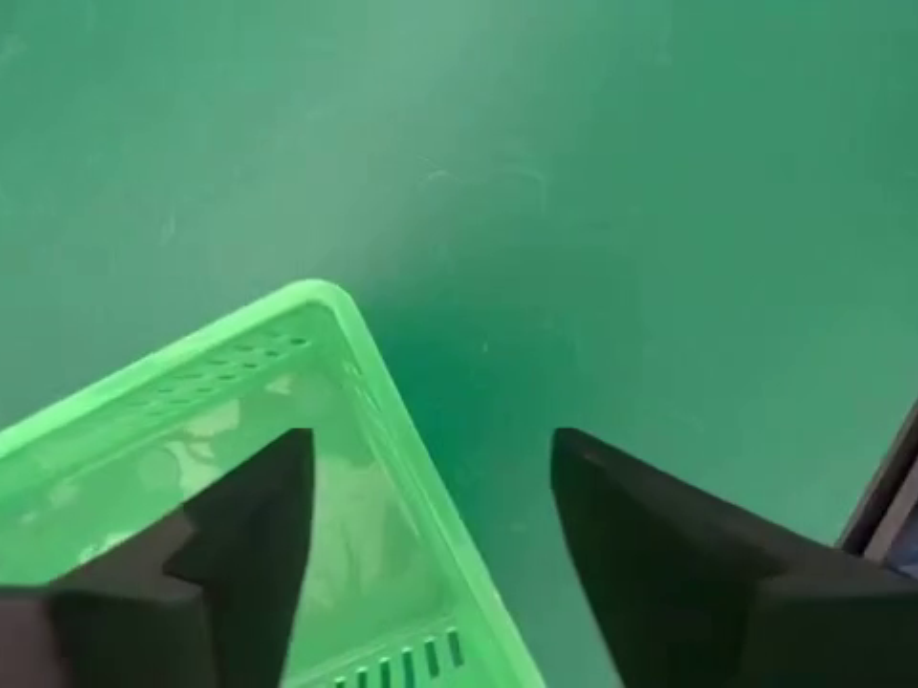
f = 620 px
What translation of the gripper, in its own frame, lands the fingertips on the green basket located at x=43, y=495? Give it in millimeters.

Roughly 112 mm left, 52 mm down and 66 mm forward.

